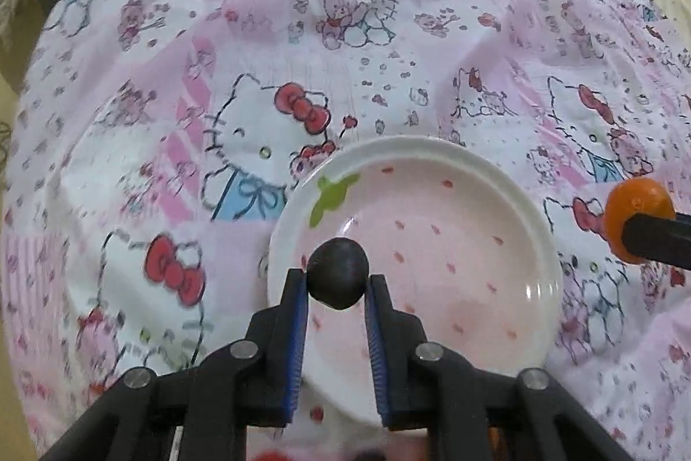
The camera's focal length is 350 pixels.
Is the gripper opening of 49 millimetres wide enough to fit around the dark plum? Return a boolean. -> True
The dark plum is the goal; which way does the empty pink plate at [533, 240] move relative to the camera: farther or closer? -> Closer
Which side of the image would the empty pink plate at [533, 240] move toward on its way to the dark plum, the left or the right? -> Left
